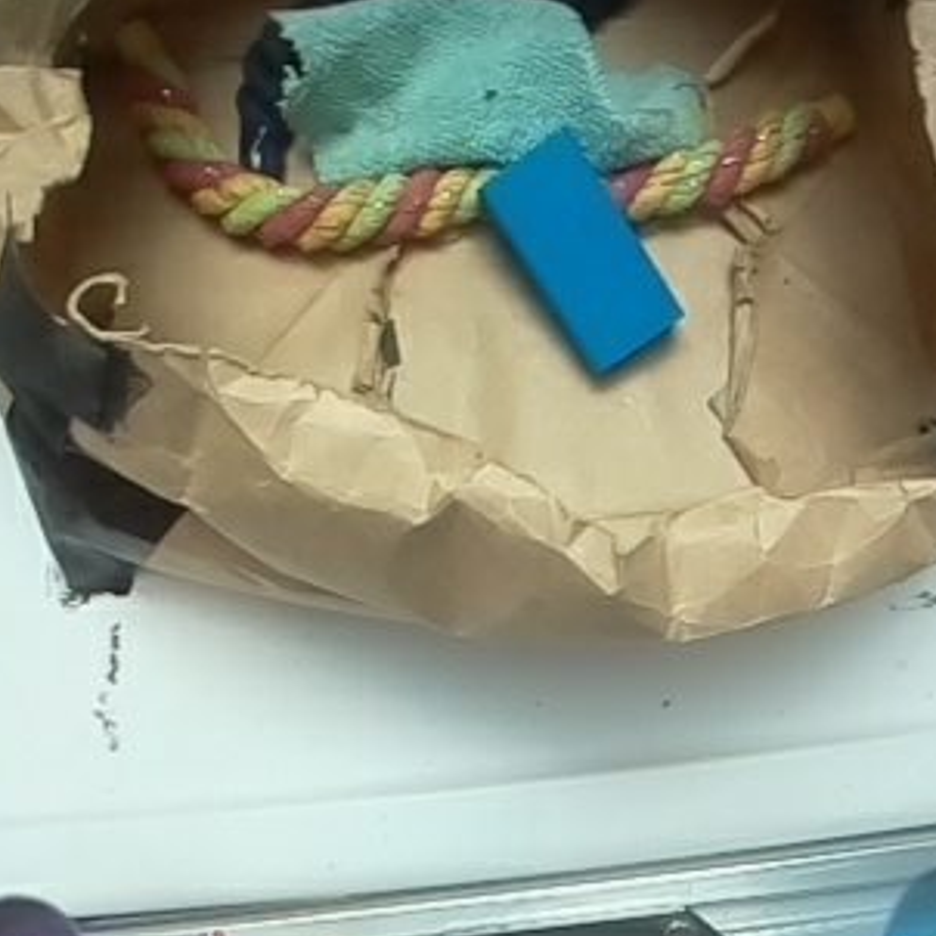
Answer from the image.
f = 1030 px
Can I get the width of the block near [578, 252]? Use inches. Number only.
1.3
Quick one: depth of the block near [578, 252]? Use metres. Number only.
0.286
